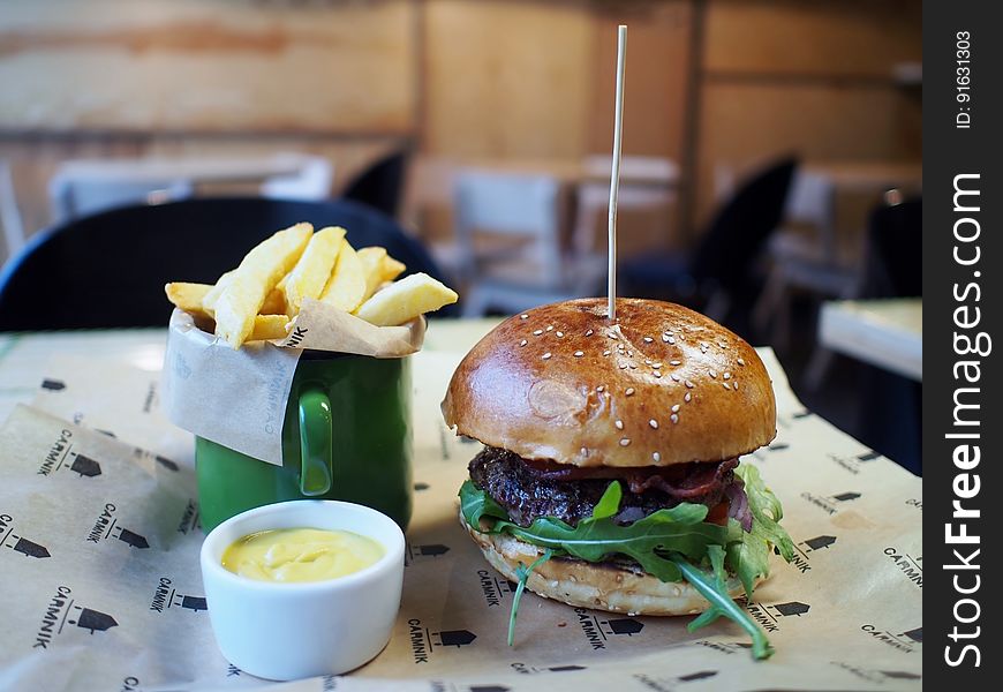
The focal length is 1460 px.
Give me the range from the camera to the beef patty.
The depth is 51.2 cm.

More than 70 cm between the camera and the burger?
No

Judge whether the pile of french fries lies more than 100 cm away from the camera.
No

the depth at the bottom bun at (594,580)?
About 50.0 cm.

